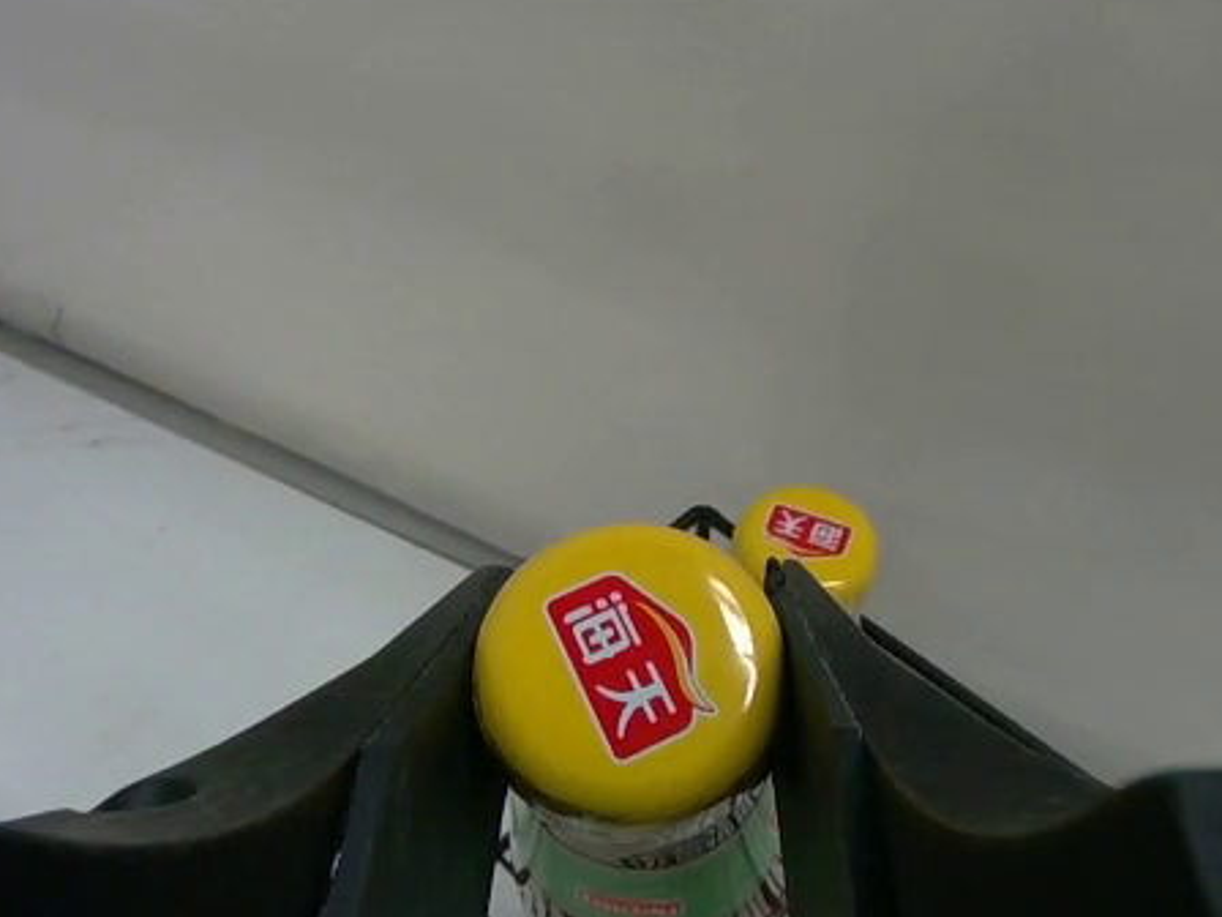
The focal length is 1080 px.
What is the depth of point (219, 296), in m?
0.621
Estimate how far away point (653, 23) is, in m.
0.372
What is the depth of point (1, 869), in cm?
4.0
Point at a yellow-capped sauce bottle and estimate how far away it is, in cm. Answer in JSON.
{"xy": [631, 642], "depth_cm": 11.1}
